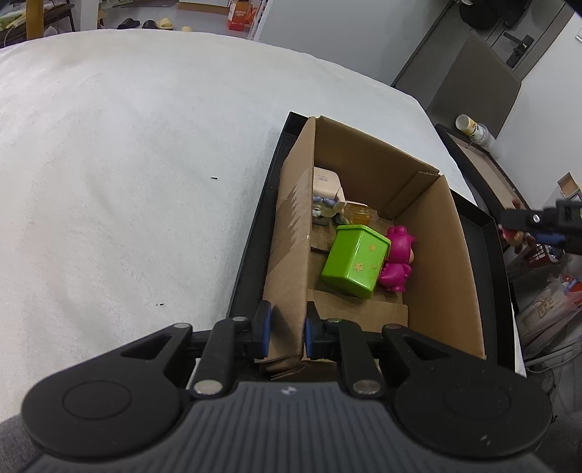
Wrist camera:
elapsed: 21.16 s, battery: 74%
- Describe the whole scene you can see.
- An open brown cardboard box sits on a black surface next to a wide white surface, and it holds a bright green block-like item, a pink rounded item and a few other small things. Black gripper parts show along the bottom of the view. Assorted clutter is visible in the background on the right and at the top.
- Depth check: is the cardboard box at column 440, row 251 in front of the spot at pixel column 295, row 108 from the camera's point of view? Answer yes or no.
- Yes.
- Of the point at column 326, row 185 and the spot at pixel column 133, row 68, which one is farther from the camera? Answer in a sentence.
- Given the spot at pixel column 133, row 68 and the point at column 326, row 185, the farther one from the lens is the spot at pixel column 133, row 68.
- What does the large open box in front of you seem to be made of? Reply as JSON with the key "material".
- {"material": "cardboard"}
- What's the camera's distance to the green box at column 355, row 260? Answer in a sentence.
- The depth of the green box at column 355, row 260 is 8.1 inches.
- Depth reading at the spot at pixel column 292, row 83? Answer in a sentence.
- The spot at pixel column 292, row 83 is at a depth of 17.1 inches.
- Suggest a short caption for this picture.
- Open box of small colourful items
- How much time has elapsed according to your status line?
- 21.16 s
